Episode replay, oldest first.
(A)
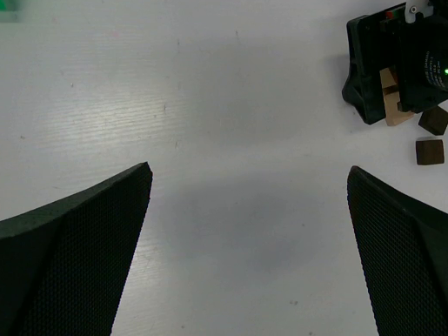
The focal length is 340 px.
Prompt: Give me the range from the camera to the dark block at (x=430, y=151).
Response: Approx. 41 cm

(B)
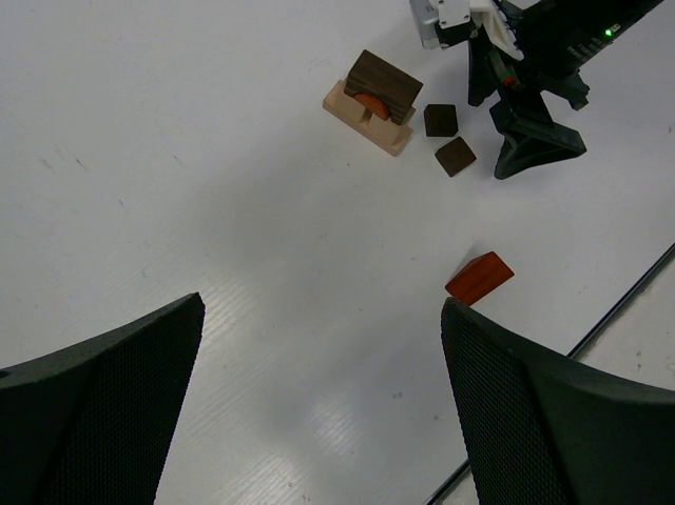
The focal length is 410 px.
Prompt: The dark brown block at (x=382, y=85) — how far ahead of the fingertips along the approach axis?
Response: Approx. 25 cm

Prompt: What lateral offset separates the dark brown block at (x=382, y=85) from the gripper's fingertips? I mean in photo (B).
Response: Right: 4 cm

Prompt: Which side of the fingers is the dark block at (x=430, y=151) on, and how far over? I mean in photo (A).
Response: Right: 21 cm

